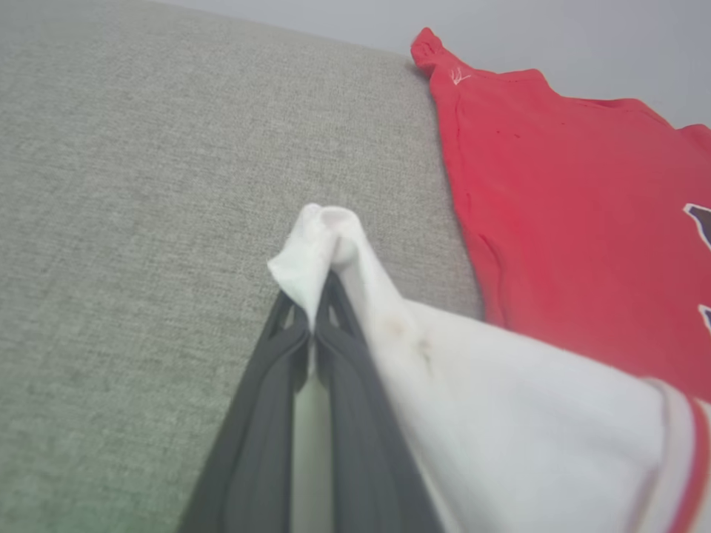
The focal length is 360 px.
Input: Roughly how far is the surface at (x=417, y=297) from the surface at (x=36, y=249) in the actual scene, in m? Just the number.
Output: 0.126
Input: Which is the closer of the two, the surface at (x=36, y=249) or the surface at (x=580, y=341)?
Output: surface at (x=36, y=249)
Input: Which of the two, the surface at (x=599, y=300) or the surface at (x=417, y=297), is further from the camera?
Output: surface at (x=599, y=300)
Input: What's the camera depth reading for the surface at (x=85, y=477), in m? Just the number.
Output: 0.077
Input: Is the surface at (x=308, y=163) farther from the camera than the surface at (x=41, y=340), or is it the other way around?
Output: surface at (x=308, y=163)
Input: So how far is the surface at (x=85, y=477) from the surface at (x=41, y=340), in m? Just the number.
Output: 0.039
